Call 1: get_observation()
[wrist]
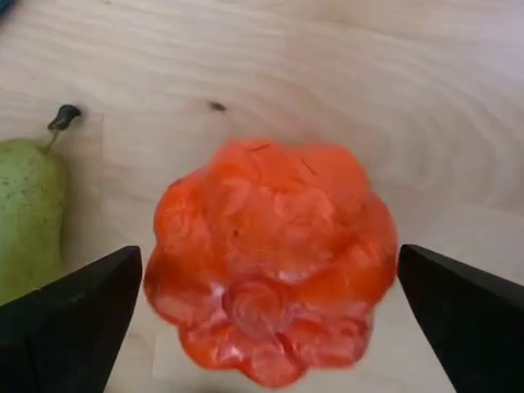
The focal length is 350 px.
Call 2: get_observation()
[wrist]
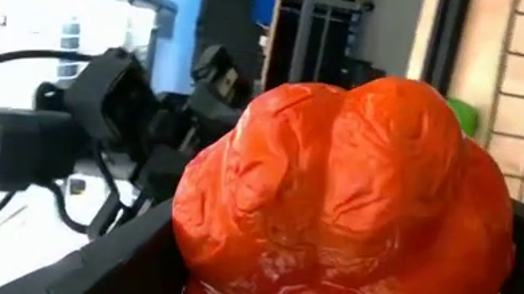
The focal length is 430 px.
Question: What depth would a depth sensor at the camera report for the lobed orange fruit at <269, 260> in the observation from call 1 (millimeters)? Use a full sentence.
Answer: The range from the camera to the lobed orange fruit at <269, 260> in the observation from call 1 is 90 mm.

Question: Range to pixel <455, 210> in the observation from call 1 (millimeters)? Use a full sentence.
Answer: By my estimate, pixel <455, 210> in the observation from call 1 is 133 mm from the camera.

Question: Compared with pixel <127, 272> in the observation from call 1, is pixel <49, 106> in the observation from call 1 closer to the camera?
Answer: No.

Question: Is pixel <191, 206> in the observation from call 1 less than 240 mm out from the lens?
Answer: Yes.

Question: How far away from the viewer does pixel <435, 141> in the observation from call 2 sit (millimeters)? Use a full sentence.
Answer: Pixel <435, 141> in the observation from call 2 lies at roughly 75 mm from the camera.

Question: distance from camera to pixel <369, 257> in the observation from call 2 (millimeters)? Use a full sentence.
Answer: The distance between the lens and pixel <369, 257> in the observation from call 2 is 76 mm.

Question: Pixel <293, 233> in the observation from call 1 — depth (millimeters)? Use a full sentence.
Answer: Looking through the camera, pixel <293, 233> in the observation from call 1 is about 88 mm away.

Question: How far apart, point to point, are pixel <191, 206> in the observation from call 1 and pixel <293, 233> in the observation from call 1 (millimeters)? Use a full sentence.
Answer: From pixel <191, 206> in the observation from call 1 to pixel <293, 233> in the observation from call 1 it is 29 mm.

